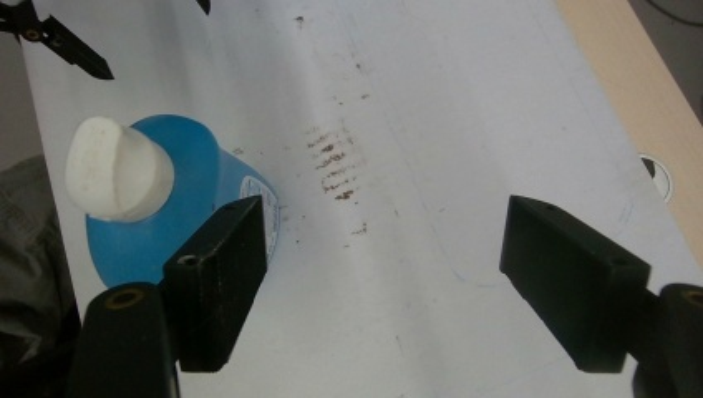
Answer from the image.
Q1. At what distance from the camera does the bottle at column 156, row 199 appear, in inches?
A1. 5.1 in

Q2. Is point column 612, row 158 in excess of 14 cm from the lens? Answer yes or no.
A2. Yes

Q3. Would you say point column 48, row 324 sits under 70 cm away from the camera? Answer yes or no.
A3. Yes

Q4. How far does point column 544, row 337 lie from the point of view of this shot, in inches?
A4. 11.5 in

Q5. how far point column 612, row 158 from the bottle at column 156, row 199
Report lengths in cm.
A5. 36.5 cm

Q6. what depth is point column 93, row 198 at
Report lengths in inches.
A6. 4.6 in

